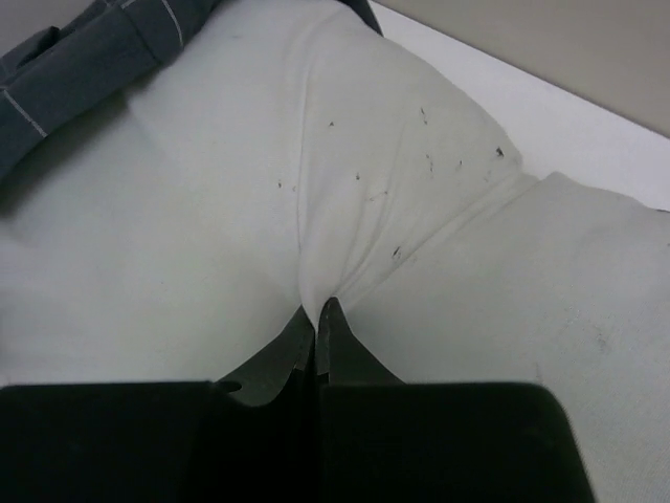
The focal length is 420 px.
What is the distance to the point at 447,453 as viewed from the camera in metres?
0.030

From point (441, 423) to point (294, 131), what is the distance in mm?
244

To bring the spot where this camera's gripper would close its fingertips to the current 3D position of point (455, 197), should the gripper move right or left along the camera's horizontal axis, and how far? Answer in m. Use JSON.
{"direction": "right", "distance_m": 0.079}

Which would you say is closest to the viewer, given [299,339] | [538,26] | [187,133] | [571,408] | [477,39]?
[299,339]

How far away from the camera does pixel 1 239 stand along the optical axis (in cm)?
28.0

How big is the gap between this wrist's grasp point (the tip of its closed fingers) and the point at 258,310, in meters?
0.111

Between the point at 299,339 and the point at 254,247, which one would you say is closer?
the point at 299,339

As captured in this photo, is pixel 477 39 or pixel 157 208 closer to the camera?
pixel 157 208

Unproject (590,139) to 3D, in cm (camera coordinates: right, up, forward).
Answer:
(19.7, 8.9, 31.7)

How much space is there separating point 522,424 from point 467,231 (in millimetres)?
247

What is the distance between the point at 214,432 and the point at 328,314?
0.089m

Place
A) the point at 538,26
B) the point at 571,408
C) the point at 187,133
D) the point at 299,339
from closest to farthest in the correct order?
the point at 299,339 → the point at 571,408 → the point at 187,133 → the point at 538,26

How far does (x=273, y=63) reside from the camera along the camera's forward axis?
27.1 centimetres

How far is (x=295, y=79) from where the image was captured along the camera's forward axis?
10.39 inches

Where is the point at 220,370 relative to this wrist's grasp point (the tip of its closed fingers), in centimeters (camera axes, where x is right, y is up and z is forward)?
(-6.3, -4.9, 9.4)

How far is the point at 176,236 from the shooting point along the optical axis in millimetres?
265

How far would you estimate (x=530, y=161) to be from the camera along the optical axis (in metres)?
0.318

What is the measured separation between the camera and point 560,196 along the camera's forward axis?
292 millimetres

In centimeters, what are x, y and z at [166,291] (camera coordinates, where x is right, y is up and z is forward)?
(-10.6, -2.3, 25.6)

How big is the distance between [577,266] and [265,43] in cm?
25.3

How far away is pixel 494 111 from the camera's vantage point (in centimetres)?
34.3

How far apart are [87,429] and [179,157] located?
0.268 m

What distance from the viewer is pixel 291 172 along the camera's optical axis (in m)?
0.253

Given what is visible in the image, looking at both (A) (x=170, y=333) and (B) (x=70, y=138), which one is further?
(B) (x=70, y=138)

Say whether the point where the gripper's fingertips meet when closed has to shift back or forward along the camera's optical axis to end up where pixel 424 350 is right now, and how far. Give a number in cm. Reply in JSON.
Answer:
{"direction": "forward", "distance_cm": 9.7}

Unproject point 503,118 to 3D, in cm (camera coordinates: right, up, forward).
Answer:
(13.7, 11.1, 33.8)

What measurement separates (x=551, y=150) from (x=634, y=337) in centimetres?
15.1
